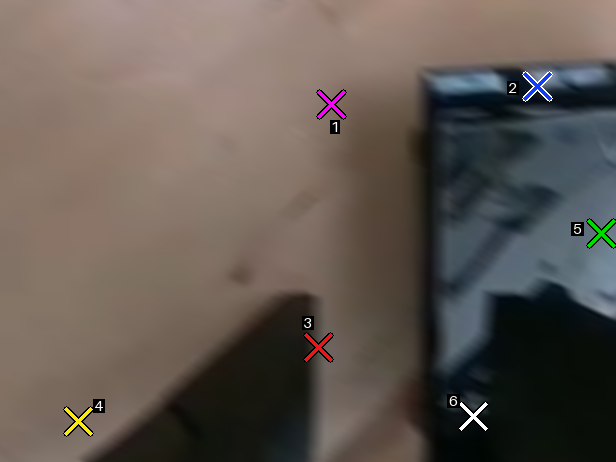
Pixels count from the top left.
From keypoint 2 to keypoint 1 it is 1.0 inches.
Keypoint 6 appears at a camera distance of 4.3 inches.
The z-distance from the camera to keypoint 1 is 4.2 inches.
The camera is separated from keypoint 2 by 3.8 inches.
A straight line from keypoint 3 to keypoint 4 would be 1.3 inches long.
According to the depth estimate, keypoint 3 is 4.5 inches from the camera.
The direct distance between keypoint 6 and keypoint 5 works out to 1.2 inches.
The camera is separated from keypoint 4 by 4.0 inches.
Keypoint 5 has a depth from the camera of 4.6 inches.
